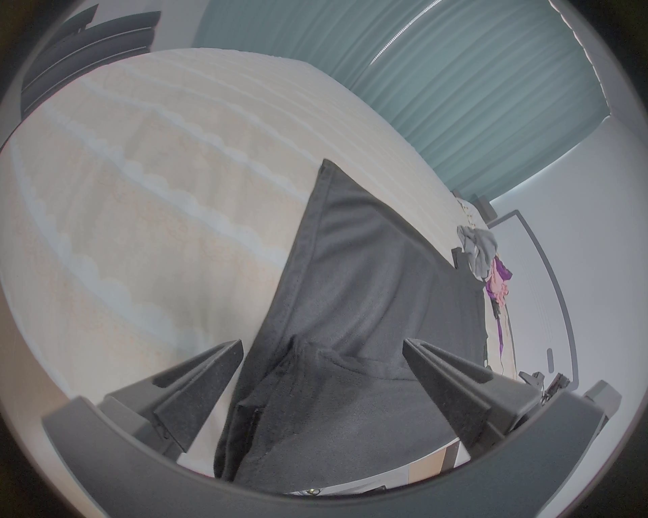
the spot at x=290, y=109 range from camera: 24.8 cm
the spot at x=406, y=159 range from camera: 57.9 cm
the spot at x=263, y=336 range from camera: 10.1 cm
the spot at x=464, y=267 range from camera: 40.6 cm
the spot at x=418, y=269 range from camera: 24.2 cm
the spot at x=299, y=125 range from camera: 23.5 cm
